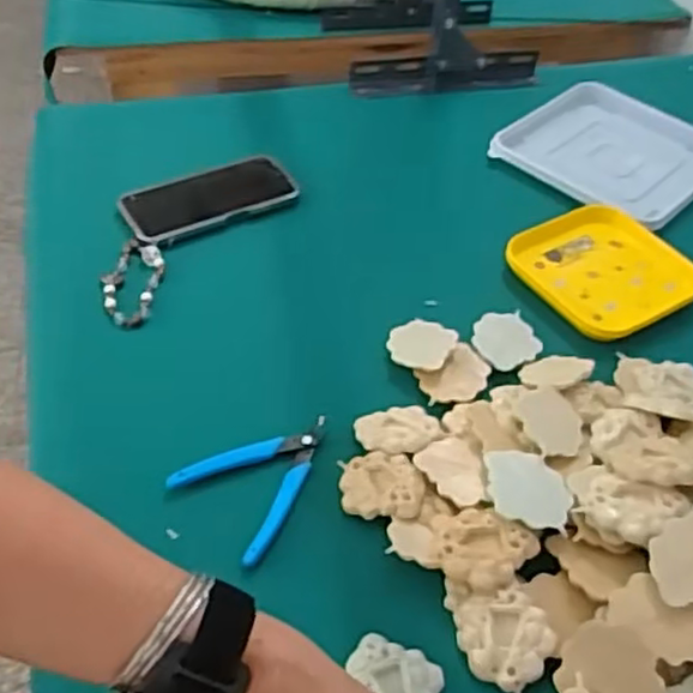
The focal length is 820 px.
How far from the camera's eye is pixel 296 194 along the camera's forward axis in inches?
32.48

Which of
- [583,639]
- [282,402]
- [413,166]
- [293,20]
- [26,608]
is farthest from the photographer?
[293,20]

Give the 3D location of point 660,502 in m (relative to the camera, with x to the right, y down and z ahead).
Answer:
(0.207, 0.103, 0.537)

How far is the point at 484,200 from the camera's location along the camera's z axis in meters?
0.836

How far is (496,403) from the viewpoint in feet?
2.049

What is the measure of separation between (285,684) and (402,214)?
0.563m

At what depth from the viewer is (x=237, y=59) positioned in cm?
111.1

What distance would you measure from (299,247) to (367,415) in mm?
215

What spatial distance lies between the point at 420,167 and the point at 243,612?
61.3 cm

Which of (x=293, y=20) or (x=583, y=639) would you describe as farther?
(x=293, y=20)

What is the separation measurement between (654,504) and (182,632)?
1.121 ft

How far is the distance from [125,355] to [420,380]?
0.801ft

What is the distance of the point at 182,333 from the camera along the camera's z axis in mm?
701

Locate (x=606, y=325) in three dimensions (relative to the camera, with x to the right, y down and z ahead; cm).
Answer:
(22.8, -1.8, 71.5)

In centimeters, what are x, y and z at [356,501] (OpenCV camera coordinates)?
(0.7, 11.0, 57.8)

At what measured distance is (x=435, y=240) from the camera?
79.8 cm

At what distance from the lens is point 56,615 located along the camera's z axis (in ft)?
1.059

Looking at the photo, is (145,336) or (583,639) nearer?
(583,639)

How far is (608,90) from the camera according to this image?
3.256ft

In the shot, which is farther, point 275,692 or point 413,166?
point 413,166

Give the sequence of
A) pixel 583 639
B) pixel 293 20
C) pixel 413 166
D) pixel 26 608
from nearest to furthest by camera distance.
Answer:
pixel 26 608 → pixel 583 639 → pixel 413 166 → pixel 293 20

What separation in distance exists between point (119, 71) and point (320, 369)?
64.0 centimetres

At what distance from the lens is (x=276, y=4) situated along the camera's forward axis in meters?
1.132
